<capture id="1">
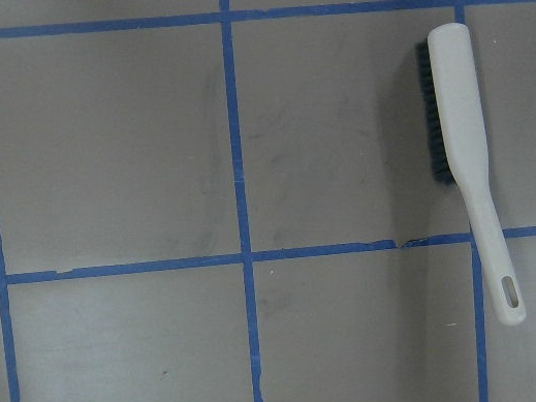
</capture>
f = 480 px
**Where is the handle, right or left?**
right

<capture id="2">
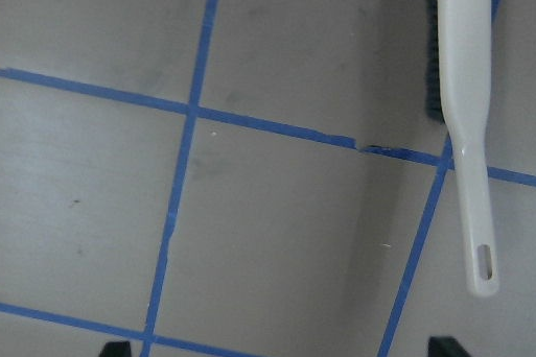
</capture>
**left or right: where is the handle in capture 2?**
right

